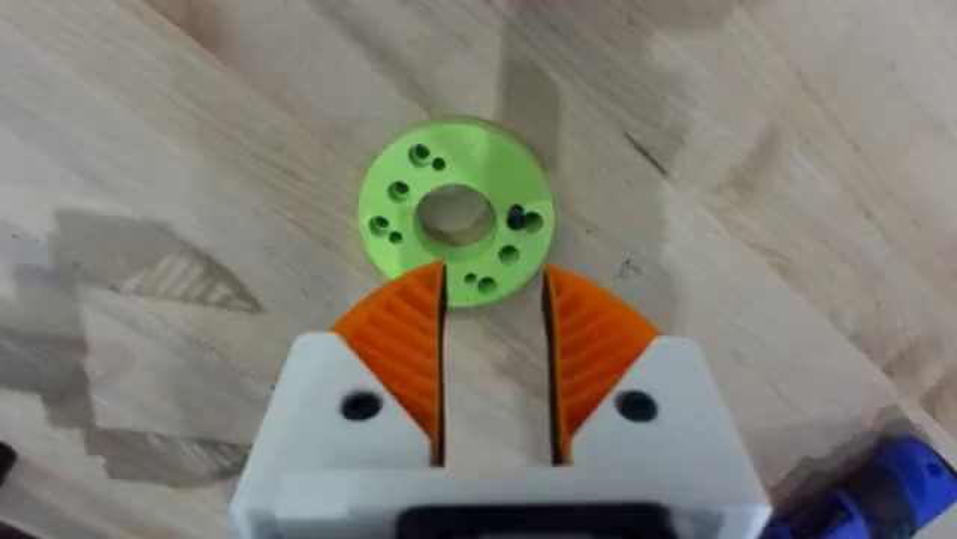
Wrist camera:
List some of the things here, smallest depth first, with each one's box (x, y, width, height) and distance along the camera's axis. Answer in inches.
- green ring with holes: [357, 118, 198, 189]; 9.1 in
- black object: [507, 204, 19, 27]; 9.5 in
- blue plastic tool: [763, 436, 194, 103]; 11.5 in

